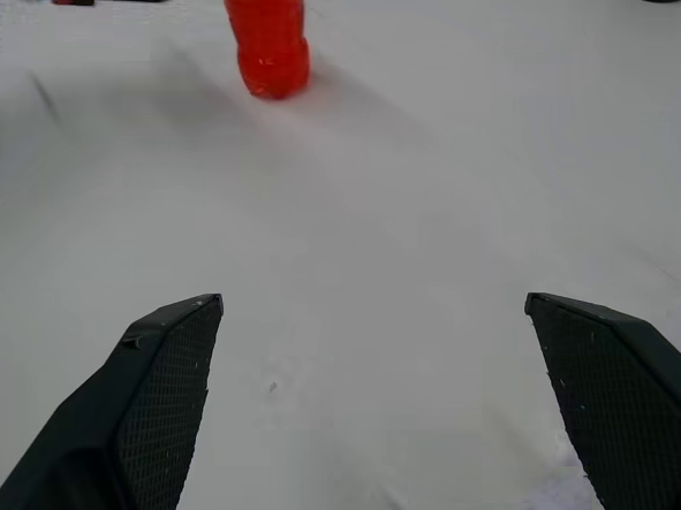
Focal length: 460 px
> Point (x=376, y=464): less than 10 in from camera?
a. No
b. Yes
b
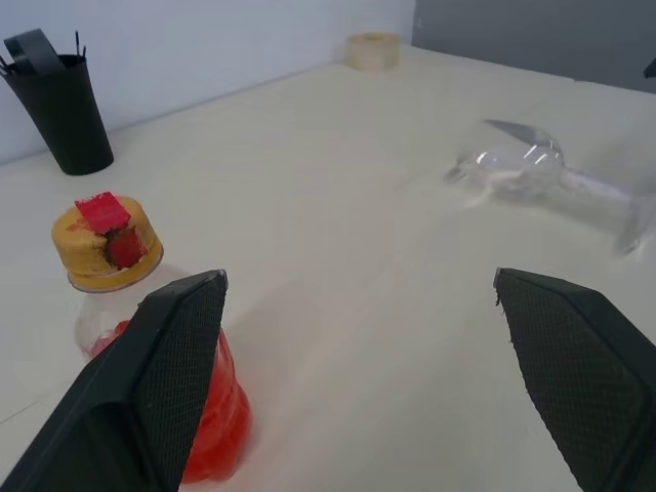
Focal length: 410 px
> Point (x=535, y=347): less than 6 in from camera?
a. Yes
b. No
a
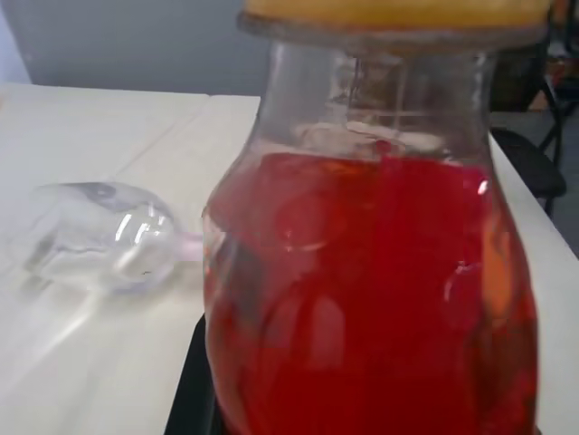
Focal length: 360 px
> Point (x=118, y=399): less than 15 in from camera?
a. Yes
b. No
a
